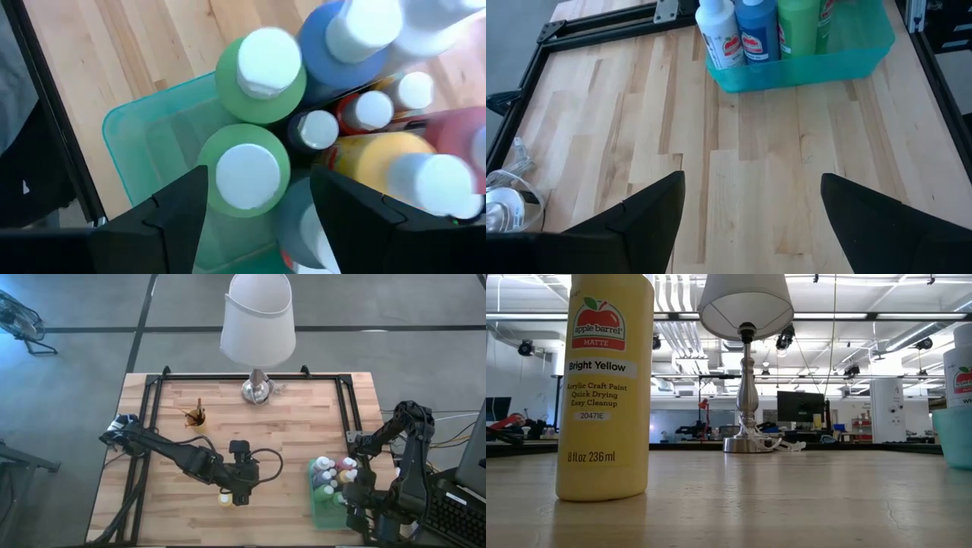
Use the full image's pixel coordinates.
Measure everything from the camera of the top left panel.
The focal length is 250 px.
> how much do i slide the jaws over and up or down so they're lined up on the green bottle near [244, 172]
Left 1 centimetre, up 0 centimetres
